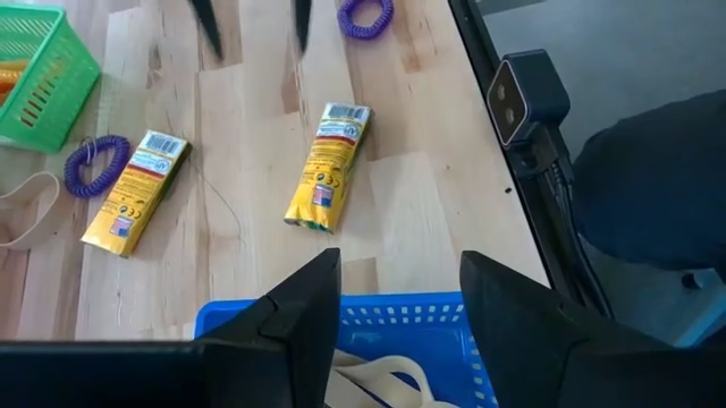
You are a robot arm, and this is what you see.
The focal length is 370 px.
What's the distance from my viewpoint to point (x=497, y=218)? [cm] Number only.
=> 24.2
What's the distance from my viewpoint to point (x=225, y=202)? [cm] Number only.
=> 27.1
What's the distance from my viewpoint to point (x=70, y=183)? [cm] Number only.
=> 28.3
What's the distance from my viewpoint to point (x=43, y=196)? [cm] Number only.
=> 29.3
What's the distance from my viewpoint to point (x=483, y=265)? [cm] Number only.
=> 9.2
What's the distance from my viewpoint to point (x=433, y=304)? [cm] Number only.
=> 17.9
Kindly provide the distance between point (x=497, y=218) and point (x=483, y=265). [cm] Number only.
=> 16.1
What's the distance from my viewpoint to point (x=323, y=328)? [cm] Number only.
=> 8.2
